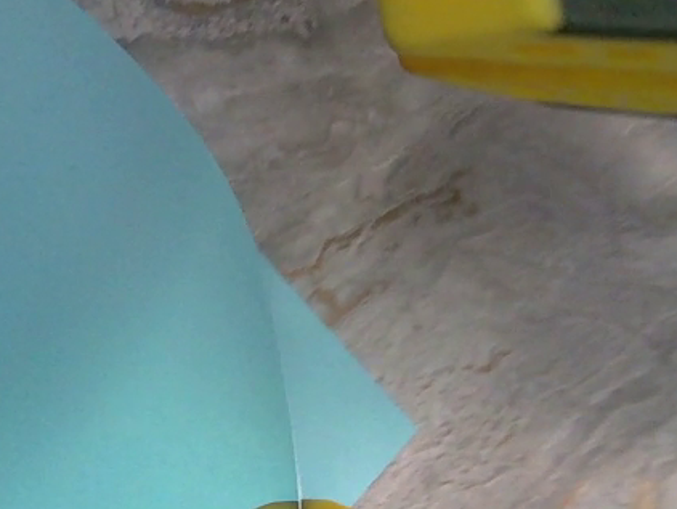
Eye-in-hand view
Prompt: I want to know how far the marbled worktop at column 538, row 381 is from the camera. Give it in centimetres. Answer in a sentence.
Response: The range from the camera to the marbled worktop at column 538, row 381 is 19 cm.

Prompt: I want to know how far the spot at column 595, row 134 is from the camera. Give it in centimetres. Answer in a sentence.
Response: The range from the camera to the spot at column 595, row 134 is 22 cm.

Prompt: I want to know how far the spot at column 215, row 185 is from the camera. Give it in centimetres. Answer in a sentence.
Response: The range from the camera to the spot at column 215, row 185 is 16 cm.

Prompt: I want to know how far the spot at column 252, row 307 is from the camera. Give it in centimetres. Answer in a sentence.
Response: The range from the camera to the spot at column 252, row 307 is 16 cm.

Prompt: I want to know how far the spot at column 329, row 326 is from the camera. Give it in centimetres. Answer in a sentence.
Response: The range from the camera to the spot at column 329, row 326 is 17 cm.

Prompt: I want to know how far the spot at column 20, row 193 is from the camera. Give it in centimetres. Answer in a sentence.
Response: The range from the camera to the spot at column 20, row 193 is 14 cm.

